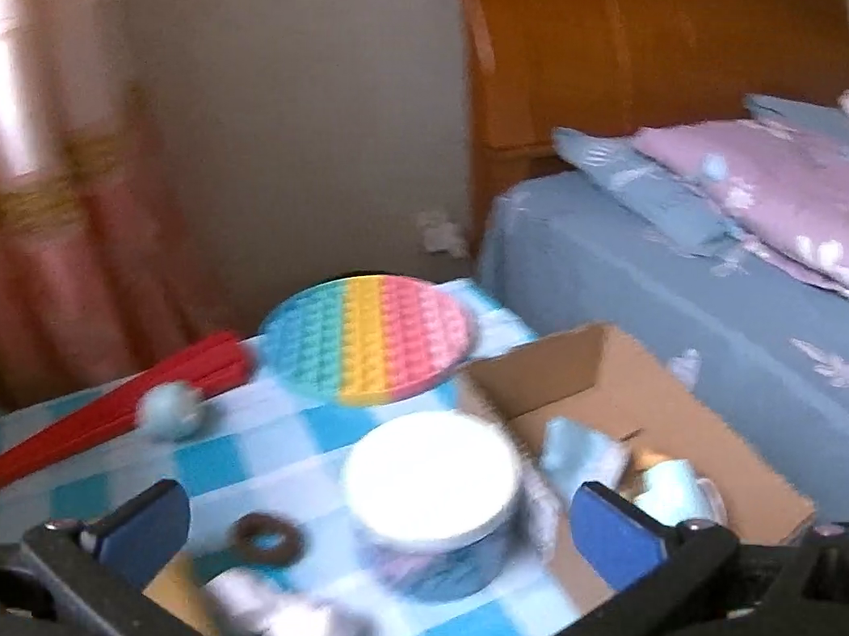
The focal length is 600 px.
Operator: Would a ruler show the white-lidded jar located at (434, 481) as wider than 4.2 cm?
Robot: yes
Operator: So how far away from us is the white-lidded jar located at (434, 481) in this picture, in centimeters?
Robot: 32.6 cm
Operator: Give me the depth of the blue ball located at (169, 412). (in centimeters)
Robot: 44.5 cm
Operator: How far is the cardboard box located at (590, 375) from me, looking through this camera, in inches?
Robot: 18.2 in
